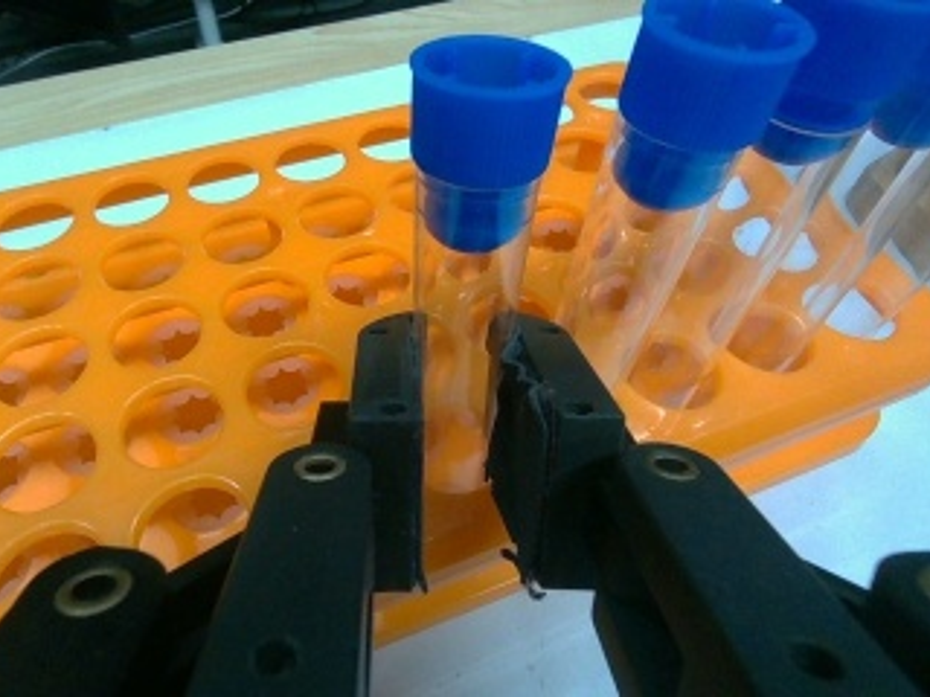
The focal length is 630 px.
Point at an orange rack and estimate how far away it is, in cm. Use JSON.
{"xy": [79, 332], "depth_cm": 12.7}
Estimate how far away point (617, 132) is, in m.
0.063
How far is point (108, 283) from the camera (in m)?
0.138
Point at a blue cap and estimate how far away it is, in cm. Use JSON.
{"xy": [722, 50], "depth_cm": 5.8}
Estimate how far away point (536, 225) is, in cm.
15.0
